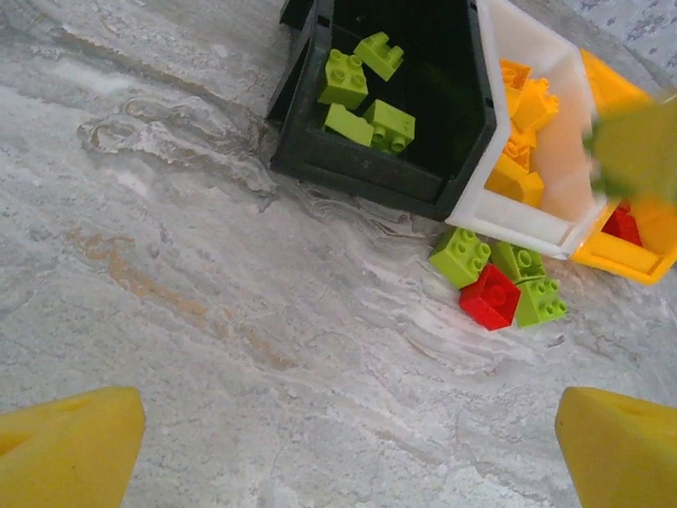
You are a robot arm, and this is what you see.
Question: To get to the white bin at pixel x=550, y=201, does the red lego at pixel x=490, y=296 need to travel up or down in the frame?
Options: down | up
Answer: up

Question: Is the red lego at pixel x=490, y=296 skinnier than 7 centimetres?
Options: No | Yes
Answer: Yes

